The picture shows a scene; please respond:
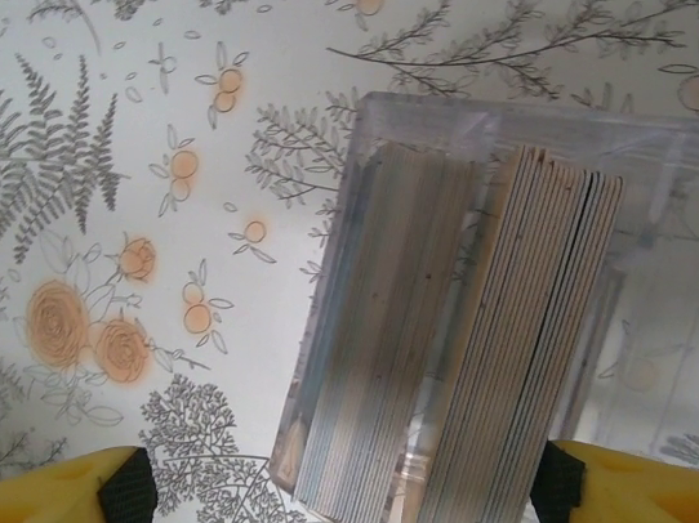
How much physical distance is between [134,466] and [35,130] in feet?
0.684

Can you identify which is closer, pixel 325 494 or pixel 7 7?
pixel 325 494

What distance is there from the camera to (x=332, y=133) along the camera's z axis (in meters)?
0.175

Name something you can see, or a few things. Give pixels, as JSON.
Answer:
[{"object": "clear card holder", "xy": [668, 213]}]

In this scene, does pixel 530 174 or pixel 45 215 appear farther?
pixel 45 215

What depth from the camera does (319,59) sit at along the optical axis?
17.8 centimetres

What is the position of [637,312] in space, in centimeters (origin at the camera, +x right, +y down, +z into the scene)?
(8.0, 1.4, 14.0)

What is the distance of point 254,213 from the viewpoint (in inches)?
7.34

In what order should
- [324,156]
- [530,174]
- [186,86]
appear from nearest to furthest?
[530,174]
[324,156]
[186,86]

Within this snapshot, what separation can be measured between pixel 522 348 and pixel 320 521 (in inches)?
4.77

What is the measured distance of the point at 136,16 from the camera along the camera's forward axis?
209mm

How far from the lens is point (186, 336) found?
197 millimetres

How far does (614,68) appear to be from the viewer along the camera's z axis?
144 millimetres

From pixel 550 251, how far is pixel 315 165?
0.108m

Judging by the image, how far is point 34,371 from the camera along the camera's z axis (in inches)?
9.01

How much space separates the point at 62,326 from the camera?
223 millimetres

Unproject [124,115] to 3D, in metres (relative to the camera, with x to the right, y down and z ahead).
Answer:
(-0.095, -0.062, 0.211)
